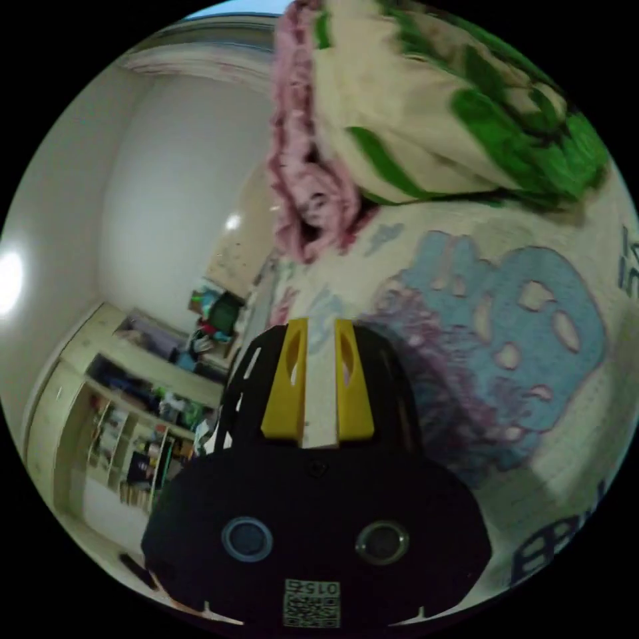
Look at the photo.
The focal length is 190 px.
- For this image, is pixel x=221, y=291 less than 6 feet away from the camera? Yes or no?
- No
